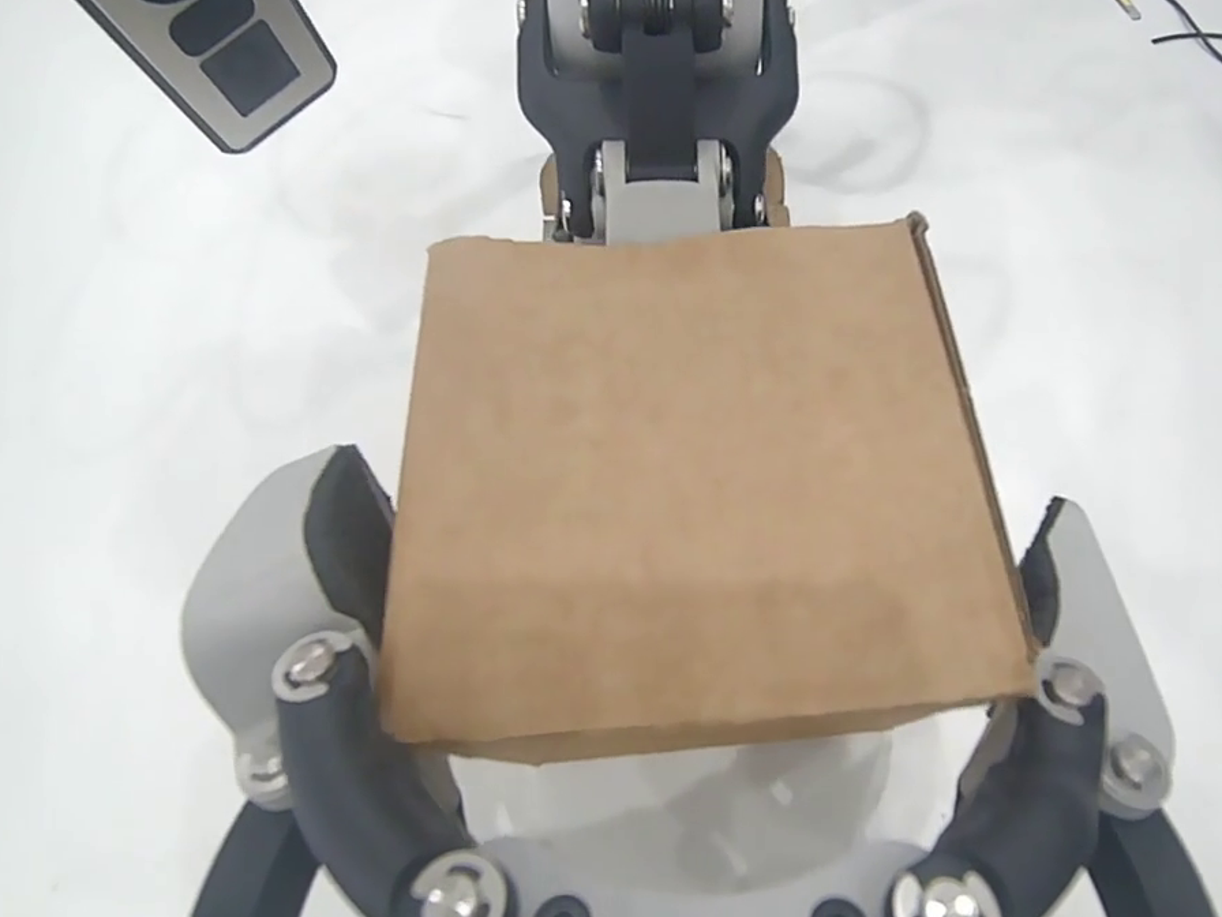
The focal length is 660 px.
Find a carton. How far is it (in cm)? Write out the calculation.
Pixel: (692, 420)
Endpoints: (396, 505), (991, 480)
Size in pixels = √((991 - 396)² + (505 - 480)²) = 596 px
Physical size ≈ 8.1 cm
Distance = focal length × physical size / size in pixels = 660 × 8.1 / 596 = 9.0 cm
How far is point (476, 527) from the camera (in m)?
0.086
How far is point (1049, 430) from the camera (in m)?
0.185
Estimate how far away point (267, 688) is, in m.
0.080
